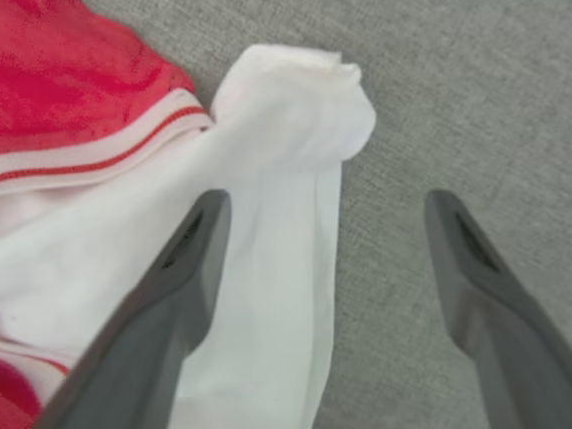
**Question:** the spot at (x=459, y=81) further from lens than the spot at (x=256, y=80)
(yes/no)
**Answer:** Yes

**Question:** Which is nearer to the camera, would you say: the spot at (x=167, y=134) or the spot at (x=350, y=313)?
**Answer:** spot at (x=167, y=134)

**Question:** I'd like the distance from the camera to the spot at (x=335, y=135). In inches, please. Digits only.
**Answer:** 5.0

